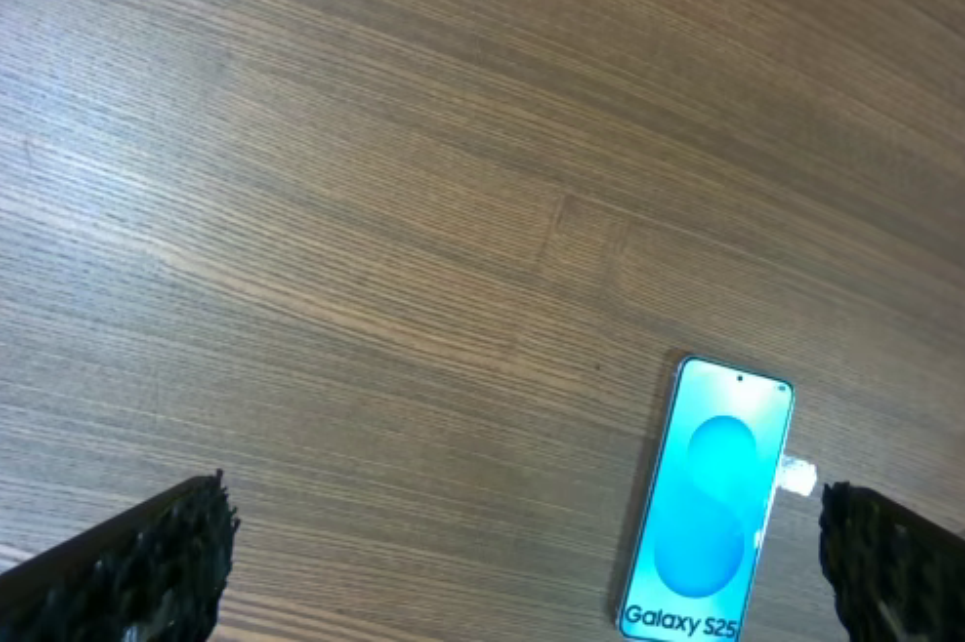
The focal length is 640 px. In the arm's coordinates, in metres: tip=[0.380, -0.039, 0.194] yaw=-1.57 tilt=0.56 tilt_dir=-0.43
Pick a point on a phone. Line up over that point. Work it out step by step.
Phone: pixel (712, 512)
Where the gripper would land: (421, 384)
Offset right in the picture ≈ 0.150 m
Offset up in the picture ≈ -0.068 m
Picture right, in the arm's axes = (cos(yaw), sin(yaw)) = (cos(-1.57), sin(-1.57)) = (0.001, -1.000)
Picture up, in the arm's axes = (-sin(yaw), cos(yaw)) = (1.000, 0.001)
Move = offset right · picture right + offset up · picture up = 0.150 · (0.001, -1.000) + (-0.068) · (1.000, 0.001) = (-0.068, -0.150) m
Target = tip + move = (0.380, -0.039) + (-0.068, -0.150) = (0.312, -0.189) m
Distance to move = √((-0.068)² + (-0.150)²) = 0.165 m
Lined up to begin with (within 0.02 m)? 0.165 ≥ 0.02, so no
